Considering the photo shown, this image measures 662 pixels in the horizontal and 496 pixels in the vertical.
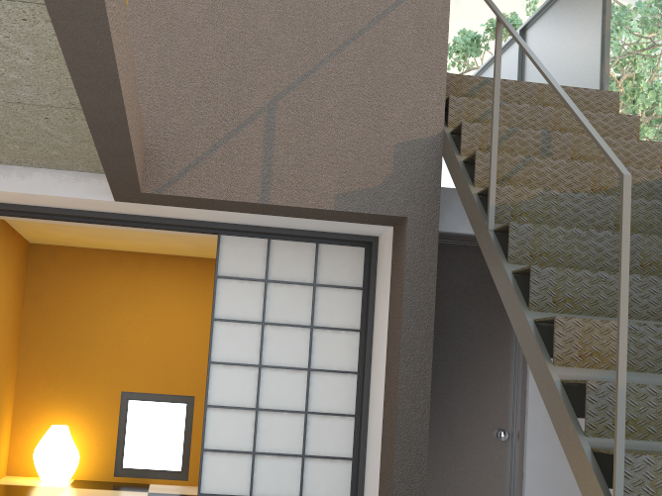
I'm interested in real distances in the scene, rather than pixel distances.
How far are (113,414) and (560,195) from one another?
493 cm

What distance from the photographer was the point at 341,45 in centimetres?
480

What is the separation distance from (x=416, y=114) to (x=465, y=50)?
6.85 meters

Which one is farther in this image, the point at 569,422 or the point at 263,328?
the point at 263,328

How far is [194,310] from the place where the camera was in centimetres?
789

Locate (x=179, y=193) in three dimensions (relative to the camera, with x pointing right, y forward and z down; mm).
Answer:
(-787, 4532, -284)

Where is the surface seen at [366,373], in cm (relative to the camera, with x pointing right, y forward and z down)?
(21, 525, 76)

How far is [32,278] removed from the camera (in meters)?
7.68

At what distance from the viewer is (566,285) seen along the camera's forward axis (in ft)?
11.6

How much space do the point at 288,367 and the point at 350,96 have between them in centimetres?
166

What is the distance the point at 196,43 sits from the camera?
4661 mm

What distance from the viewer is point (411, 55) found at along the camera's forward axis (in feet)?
16.0

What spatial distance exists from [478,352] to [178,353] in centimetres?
350

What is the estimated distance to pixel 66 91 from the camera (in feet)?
11.1

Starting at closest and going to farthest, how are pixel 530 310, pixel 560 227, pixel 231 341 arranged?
pixel 530 310 → pixel 560 227 → pixel 231 341

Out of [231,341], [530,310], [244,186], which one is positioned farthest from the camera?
[231,341]

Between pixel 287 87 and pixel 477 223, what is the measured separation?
1.31 meters

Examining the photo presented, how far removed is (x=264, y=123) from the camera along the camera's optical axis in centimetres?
466

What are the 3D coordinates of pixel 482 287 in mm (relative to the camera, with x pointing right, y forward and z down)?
(884, 5190, 235)

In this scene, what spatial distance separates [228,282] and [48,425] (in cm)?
321

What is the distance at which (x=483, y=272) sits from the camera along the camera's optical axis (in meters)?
5.20

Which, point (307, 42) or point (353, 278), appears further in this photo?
point (353, 278)

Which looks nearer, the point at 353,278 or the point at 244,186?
the point at 244,186
